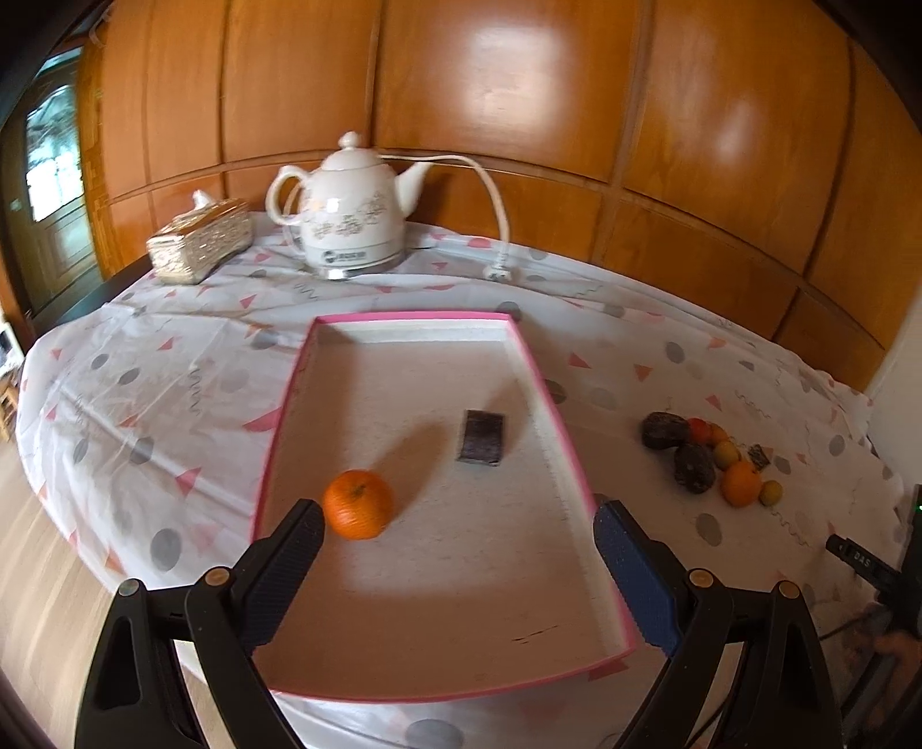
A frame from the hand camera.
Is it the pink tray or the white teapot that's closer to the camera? pink tray
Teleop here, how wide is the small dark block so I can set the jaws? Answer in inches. 1.0
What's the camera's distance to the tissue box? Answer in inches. 16.0
